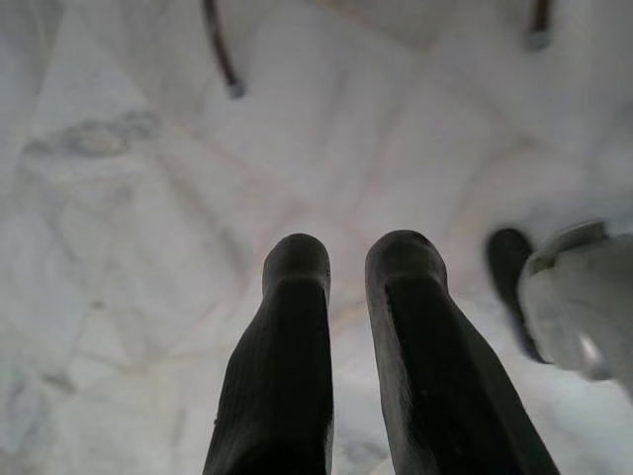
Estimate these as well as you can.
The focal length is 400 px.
(1) Estimate the camera's range to pixel (141, 200). No need to be exact.
Solution: 78 centimeters from the camera.
(2) What's the z-distance of pixel (185, 255) from the camera? No need to be exact.
Solution: Roughly 76 centimeters from the viewpoint.
(3) Range to pixel (56, 230)? No need to be exact.
Solution: It's about 86 centimeters away.
(4) Compute the depth of pixel (128, 197) in camera coordinates. No need to be exact.
Solution: It's 79 centimeters away.
(5) Tell me the distance between the camera and pixel (195, 226). No need to be exact.
Solution: About 74 centimeters from the camera.
(6) Please report the distance between the lens and pixel (146, 239). No need to be exact.
Solution: Somewhere near 79 centimeters.
